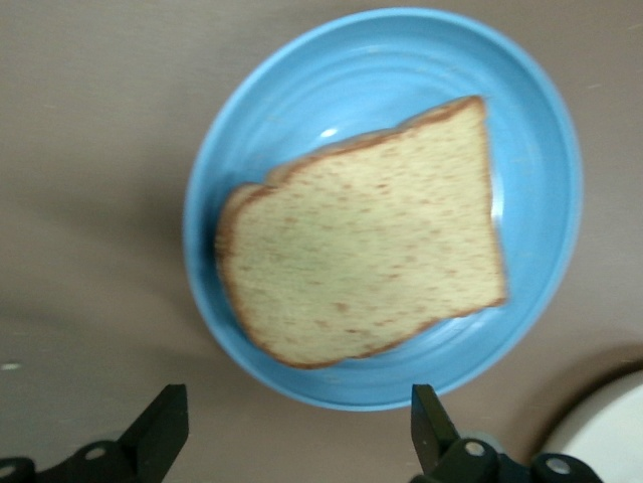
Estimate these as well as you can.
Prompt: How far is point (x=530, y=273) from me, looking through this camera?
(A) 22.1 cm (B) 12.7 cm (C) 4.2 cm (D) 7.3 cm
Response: (A)

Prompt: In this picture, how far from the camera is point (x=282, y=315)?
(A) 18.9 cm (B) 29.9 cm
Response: (A)

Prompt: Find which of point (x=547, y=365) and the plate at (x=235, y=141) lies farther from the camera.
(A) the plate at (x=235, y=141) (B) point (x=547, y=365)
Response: (B)

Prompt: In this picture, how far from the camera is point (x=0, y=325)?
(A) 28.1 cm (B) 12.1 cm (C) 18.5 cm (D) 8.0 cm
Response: (C)

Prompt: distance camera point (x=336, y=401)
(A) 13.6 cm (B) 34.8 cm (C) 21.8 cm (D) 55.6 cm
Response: (C)

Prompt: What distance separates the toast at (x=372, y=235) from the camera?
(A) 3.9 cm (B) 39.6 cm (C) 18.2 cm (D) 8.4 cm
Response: (C)

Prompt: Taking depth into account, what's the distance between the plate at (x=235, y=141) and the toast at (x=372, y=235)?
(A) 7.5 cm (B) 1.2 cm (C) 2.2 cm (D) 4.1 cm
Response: (A)

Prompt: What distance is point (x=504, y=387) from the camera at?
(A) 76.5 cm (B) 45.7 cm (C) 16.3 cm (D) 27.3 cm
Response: (D)

